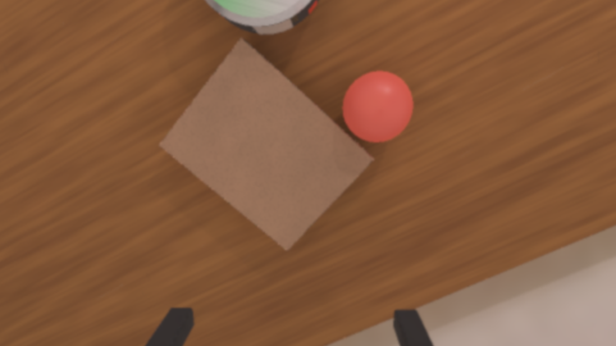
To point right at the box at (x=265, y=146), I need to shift 25 millimetres left and 57 millimetres up.
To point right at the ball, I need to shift 46 millimetres right and 84 millimetres up.
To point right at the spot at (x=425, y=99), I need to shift 88 millimetres right and 88 millimetres up.
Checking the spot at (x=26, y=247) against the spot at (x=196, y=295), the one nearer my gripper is the spot at (x=196, y=295).
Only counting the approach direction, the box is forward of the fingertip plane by 111 millimetres.
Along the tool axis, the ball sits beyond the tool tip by 86 millimetres.
